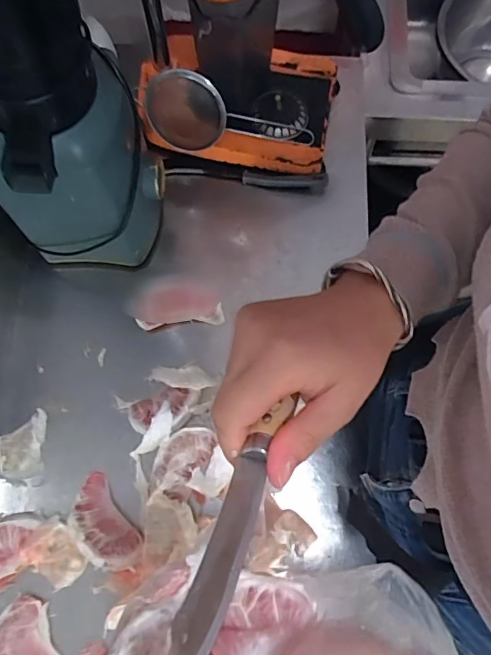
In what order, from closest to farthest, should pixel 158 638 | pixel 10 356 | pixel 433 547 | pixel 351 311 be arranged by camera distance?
pixel 158 638, pixel 351 311, pixel 433 547, pixel 10 356

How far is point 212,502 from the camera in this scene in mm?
509

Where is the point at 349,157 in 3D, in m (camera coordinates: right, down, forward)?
(0.139, -0.227, 0.645)

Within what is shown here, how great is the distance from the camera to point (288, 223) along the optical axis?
639mm

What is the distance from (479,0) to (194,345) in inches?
32.37

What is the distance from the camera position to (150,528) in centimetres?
48.5

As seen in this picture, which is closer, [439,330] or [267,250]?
[439,330]

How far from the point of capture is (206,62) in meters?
0.656

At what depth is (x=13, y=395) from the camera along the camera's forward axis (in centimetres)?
55.1

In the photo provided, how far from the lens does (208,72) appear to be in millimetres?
656

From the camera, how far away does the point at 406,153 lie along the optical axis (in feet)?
2.863

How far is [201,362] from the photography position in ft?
1.849

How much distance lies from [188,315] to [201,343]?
0.124ft

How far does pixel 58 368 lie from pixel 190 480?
0.670 feet

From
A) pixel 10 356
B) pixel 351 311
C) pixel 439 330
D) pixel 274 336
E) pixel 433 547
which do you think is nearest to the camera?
pixel 274 336

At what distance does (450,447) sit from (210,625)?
0.591ft

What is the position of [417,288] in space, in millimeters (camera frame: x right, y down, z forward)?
(105, -24, 291)

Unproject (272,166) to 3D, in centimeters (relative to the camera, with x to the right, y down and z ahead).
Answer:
(3.5, -20.8, 62.4)

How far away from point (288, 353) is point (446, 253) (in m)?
0.137

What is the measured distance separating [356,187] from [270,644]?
568 mm

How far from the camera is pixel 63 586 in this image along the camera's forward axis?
48.4 cm

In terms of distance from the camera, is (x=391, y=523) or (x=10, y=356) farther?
(x=10, y=356)

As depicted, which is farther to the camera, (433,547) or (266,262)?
(266,262)
